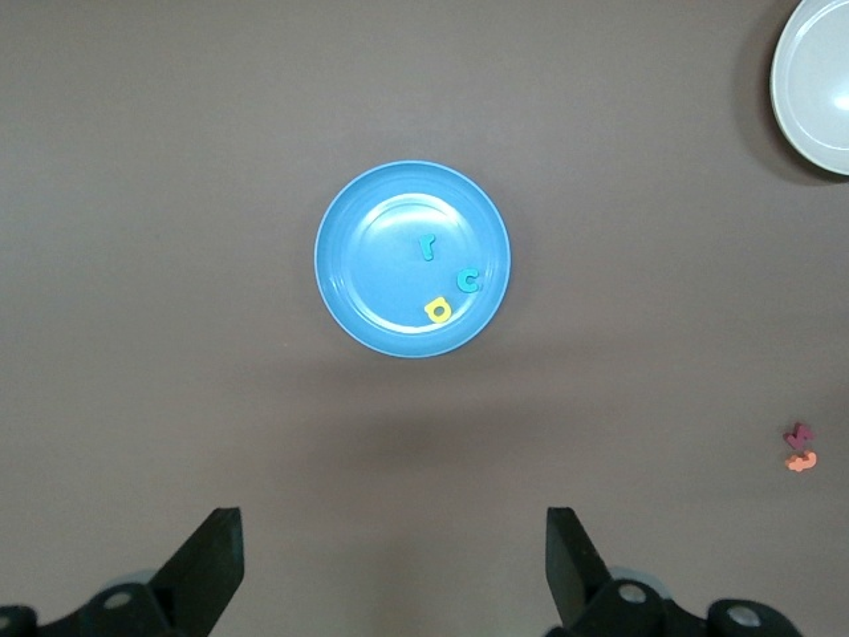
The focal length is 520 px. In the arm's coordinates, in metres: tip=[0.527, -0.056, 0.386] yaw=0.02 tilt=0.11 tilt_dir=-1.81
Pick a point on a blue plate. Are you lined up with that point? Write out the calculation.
Blue plate: pixel (411, 242)
Going straight down, the gripper lands at: (428, 313)
Offset right in the image: about -0.017 m
Offset up in the image: about 0.074 m
Image right, in the arm's axes = (cos(yaw), sin(yaw)) = (cos(0.02), sin(0.02)) = (1.000, 0.020)
Image up, in the arm's axes = (-sin(yaw), cos(yaw)) = (-0.020, 1.000)
Move = offset right * image right + offset up * image up = -0.017 * (1.000, 0.020) + 0.074 * (-0.020, 1.000) = (-0.018, 0.074) m
Target = tip + move = (0.527, -0.056) + (-0.018, 0.074) = (0.509, 0.018) m
Distance to move = sqrt((-0.018)^2 + 0.074^2) = 0.076 m
Lined up (within 0.02 m)? 0.076 >= 0.02, so no
